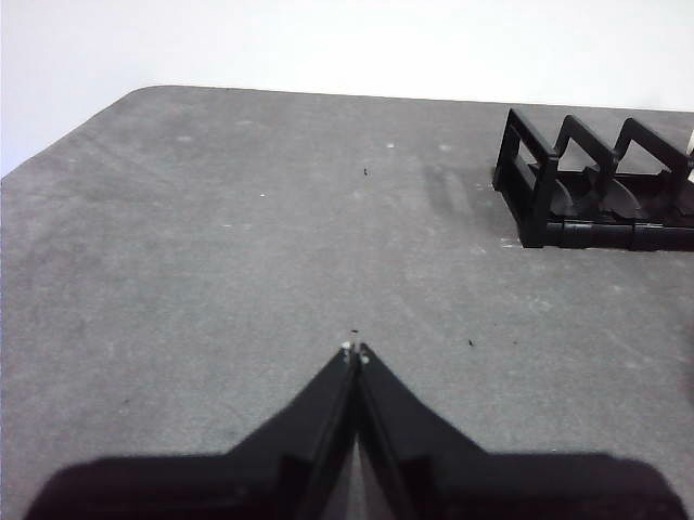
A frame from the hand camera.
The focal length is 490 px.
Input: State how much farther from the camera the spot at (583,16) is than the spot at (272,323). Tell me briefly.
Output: About 14.5 in.
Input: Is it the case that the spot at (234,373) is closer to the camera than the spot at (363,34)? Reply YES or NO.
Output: YES
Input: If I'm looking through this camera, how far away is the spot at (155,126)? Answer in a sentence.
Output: The camera is 23.4 in from the spot at (155,126).
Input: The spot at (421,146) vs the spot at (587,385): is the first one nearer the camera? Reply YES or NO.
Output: NO
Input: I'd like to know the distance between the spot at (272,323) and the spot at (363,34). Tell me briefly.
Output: Approximately 20.7 in.
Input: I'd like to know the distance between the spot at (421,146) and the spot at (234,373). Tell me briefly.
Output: Roughly 15.2 in.
